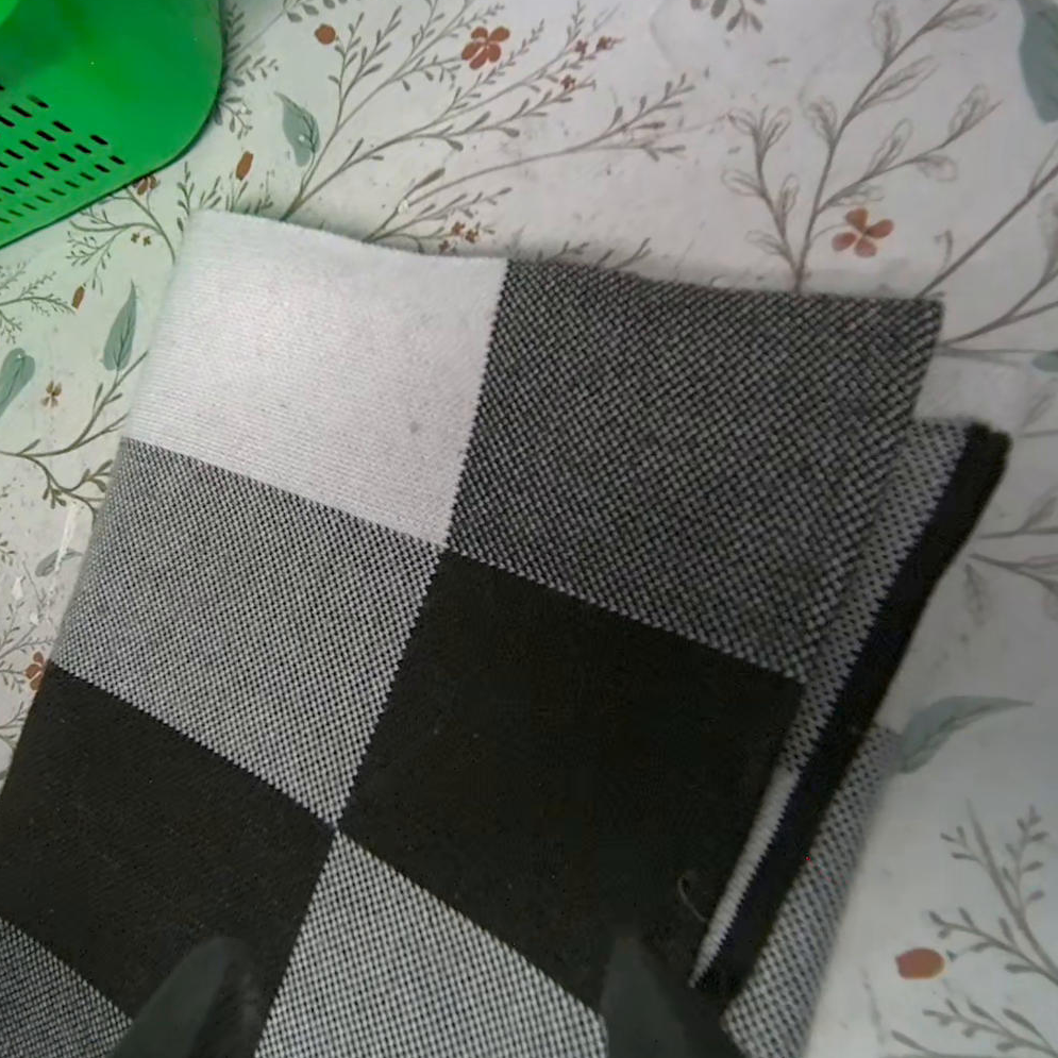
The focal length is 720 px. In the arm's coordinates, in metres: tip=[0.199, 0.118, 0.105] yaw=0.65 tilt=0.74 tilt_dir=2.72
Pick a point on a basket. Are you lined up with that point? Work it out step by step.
Basket: pixel (40, 85)
Spot straight below the gripper: (586, 864)
Error right in the picture ≈ -0.152 m
Error up in the picture ≈ 0.211 m
Picture right, in the arm's axes = (cos(yaw), sin(yaw)) = (cos(0.65), sin(0.65)) = (0.796, 0.605)
Picture up, in the arm's axes = (-sin(yaw), cos(yaw)) = (-0.605, 0.796)
Move = error right * picture right + error up * picture up = -0.152 * (0.796, 0.605) + 0.211 * (-0.605, 0.796) = (-0.249, 0.076) m
Target = tip + move = (0.199, 0.118) + (-0.249, 0.076) = (-0.050, 0.194) m
Length of the move = sqrt((-0.249)^2 + 0.076^2) = 0.260 m
Lined up (within 0.02 m)? 0.260 >= 0.02, so no
